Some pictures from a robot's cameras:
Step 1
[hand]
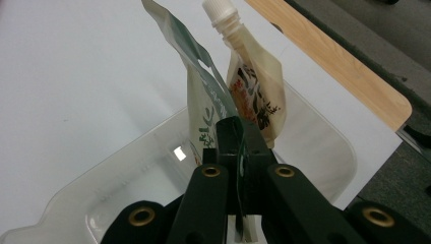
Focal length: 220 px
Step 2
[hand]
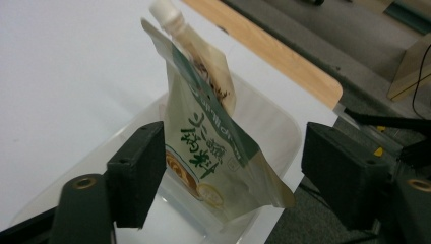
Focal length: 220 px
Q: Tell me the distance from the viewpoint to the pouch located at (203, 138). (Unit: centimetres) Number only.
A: 17.4
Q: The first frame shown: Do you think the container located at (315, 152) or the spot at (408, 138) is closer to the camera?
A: container located at (315, 152)
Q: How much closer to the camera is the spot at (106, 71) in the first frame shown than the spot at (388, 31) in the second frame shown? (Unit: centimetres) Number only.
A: 134.1
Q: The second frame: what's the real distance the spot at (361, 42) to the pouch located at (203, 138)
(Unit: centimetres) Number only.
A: 177.0
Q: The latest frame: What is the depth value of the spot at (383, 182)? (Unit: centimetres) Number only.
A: 6.6
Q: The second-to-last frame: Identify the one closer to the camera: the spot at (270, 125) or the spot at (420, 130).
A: spot at (270, 125)
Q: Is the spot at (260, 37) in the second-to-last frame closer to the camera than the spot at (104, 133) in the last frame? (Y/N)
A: N
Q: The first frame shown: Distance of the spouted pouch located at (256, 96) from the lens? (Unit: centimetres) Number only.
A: 13.7
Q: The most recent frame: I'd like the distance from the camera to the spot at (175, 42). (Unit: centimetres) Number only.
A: 16.1
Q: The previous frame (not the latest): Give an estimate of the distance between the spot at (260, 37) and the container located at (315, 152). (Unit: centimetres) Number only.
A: 21.4
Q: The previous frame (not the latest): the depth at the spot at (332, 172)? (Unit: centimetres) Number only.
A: 20.1
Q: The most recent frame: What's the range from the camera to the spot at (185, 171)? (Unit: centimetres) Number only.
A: 20.3
